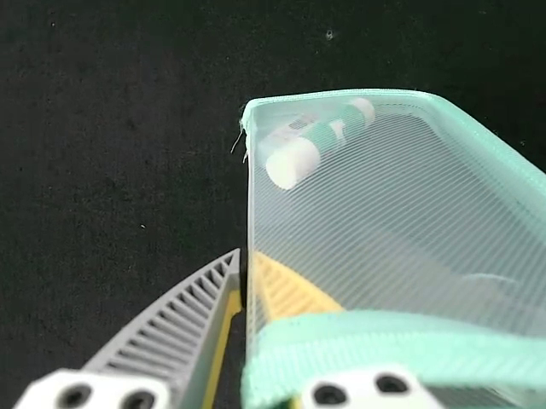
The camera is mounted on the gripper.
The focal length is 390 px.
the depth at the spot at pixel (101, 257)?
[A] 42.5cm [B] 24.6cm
B
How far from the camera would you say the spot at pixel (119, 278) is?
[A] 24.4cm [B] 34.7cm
A
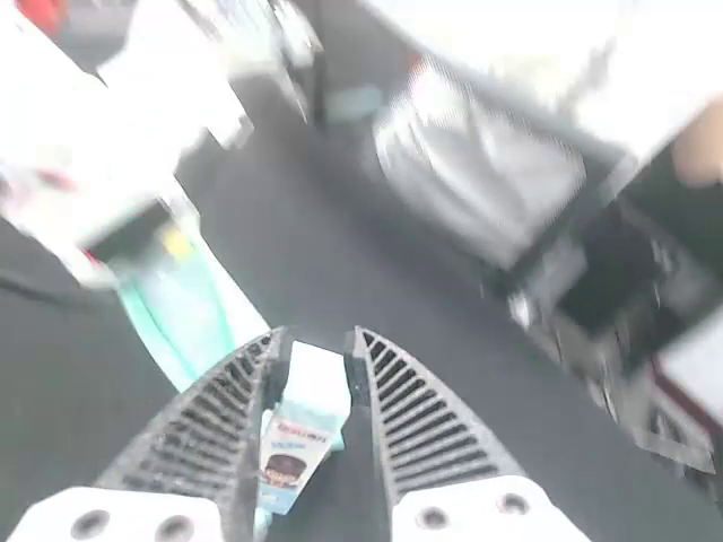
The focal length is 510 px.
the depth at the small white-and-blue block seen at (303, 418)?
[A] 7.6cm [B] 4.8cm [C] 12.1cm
C
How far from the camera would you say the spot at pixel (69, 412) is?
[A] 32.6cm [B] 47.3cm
A
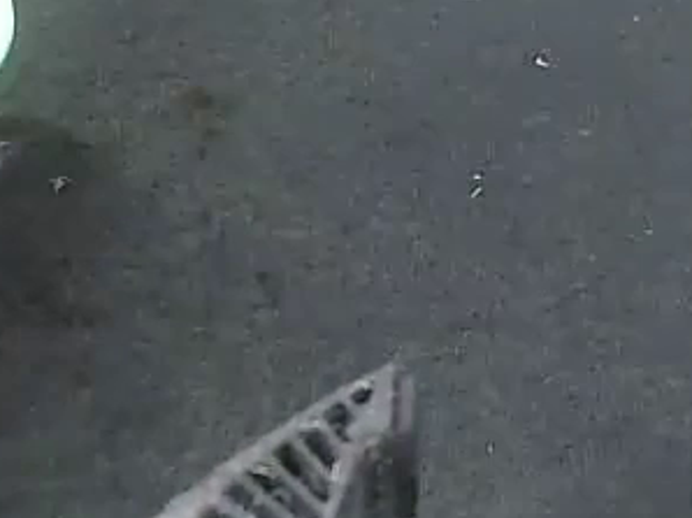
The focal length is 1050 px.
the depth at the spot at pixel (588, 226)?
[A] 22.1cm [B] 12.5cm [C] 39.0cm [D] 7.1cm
A
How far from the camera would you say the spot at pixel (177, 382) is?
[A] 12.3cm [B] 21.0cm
B
